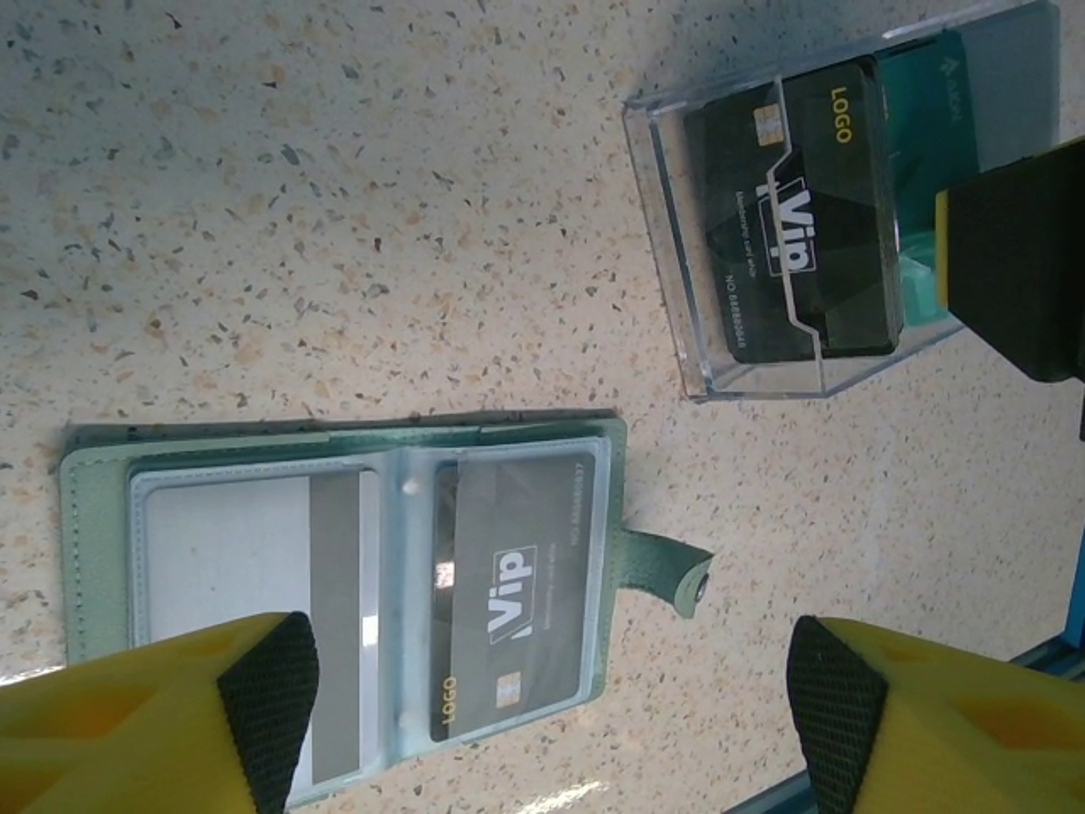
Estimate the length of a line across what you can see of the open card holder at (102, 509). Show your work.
Physical size ≈ 18.0 cm
Edge pixels: (64, 620), (701, 598)
Size in the image = sqrt((701 - 64)^2 + (620 - 598)^2) = 637 px
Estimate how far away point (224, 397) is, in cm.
16.0
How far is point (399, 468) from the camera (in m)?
0.18
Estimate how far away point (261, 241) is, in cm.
15.9
